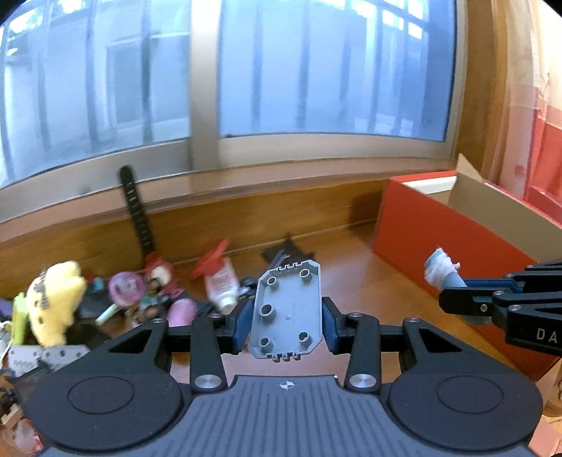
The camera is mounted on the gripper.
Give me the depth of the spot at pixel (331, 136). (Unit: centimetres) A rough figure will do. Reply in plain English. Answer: I'd estimate 48cm.
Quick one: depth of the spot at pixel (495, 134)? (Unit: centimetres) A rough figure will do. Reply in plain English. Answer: Approximately 57cm.
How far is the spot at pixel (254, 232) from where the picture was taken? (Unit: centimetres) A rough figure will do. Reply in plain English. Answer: Approximately 38cm.
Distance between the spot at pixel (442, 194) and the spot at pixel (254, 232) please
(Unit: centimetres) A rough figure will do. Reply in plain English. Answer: Somewhere around 37cm.
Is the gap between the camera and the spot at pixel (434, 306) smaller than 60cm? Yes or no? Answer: Yes
